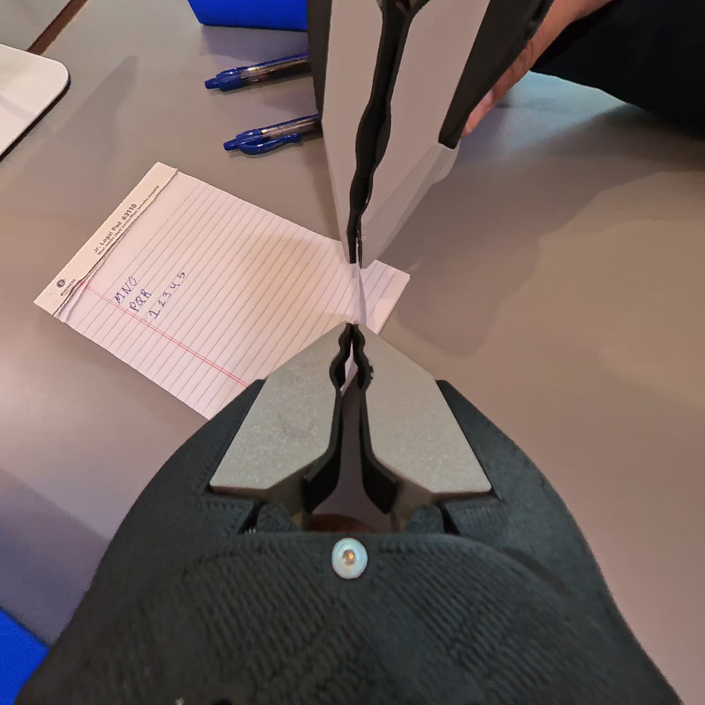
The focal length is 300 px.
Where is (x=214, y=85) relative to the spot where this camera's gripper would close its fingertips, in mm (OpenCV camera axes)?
(-108, -195, 80)

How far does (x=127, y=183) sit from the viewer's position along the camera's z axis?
219 mm

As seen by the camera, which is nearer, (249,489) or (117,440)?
(249,489)

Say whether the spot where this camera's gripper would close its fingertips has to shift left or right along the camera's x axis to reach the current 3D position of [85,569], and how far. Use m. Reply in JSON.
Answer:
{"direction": "left", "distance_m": 0.133}

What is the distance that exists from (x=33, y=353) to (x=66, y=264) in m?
0.063

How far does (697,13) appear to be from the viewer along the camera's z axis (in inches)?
5.43

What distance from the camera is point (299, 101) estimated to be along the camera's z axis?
227mm

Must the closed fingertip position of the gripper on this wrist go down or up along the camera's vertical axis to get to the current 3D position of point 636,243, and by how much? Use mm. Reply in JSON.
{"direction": "up", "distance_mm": 48}

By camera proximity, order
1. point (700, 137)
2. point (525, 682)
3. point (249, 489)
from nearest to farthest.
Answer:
1. point (525, 682)
2. point (249, 489)
3. point (700, 137)

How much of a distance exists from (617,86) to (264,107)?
0.760ft

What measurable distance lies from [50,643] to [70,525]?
50mm

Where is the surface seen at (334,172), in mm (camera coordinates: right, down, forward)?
(-8, -83, 136)

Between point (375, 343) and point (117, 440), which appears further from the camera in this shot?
point (117, 440)

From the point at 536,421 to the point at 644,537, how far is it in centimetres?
6.3

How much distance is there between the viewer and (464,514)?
0.060 metres

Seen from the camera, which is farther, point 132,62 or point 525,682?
point 132,62

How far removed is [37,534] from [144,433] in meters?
0.070

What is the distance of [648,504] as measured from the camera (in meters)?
0.135

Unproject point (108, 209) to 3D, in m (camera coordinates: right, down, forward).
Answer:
(-0.176, -0.103, 0.213)

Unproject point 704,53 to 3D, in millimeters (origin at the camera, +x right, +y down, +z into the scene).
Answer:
(173, -147, 145)

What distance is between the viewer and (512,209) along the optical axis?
0.185 meters

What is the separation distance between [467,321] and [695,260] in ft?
0.431

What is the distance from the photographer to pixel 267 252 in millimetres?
191

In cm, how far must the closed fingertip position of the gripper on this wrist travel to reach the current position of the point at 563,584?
12.1

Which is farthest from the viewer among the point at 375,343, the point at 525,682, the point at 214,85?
the point at 214,85

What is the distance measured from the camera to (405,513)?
0.233 feet

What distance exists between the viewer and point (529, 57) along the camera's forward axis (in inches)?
4.80
